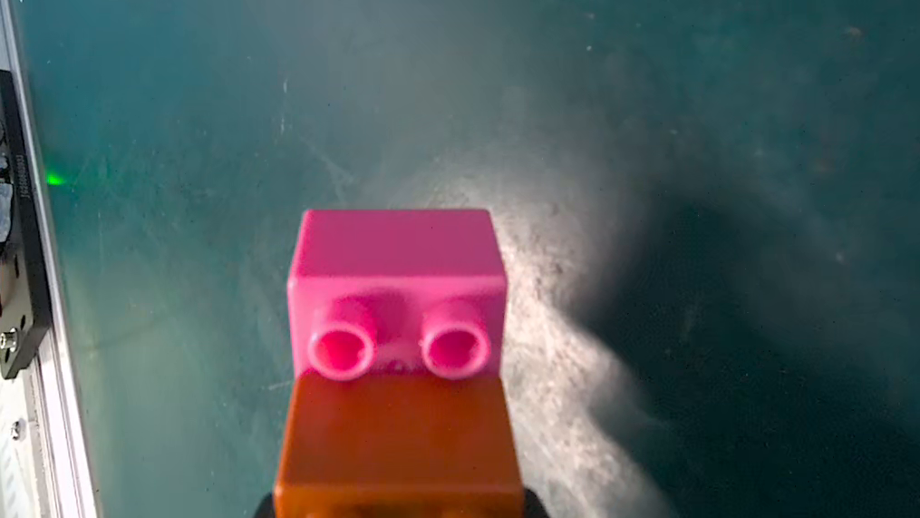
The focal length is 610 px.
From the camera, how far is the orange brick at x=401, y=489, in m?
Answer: It's 0.075 m away.
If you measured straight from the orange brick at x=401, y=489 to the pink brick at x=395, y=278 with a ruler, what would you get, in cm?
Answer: They're about 2.5 cm apart.
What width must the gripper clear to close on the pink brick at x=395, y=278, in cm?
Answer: Best guess: 3.1 cm.
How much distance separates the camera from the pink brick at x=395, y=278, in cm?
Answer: Its depth is about 8.5 cm.
